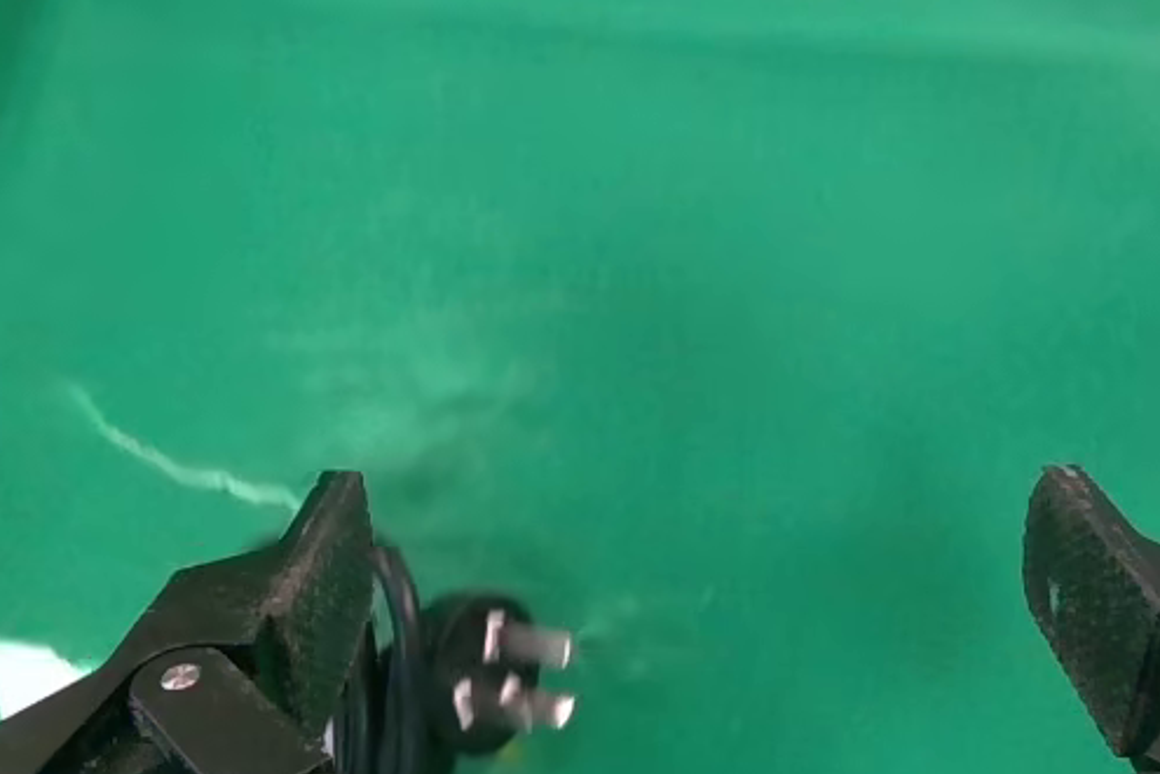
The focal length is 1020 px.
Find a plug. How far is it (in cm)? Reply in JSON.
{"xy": [493, 646], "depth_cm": 22.7}
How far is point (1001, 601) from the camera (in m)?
0.248
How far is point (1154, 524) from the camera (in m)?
0.248
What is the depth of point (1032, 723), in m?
0.244
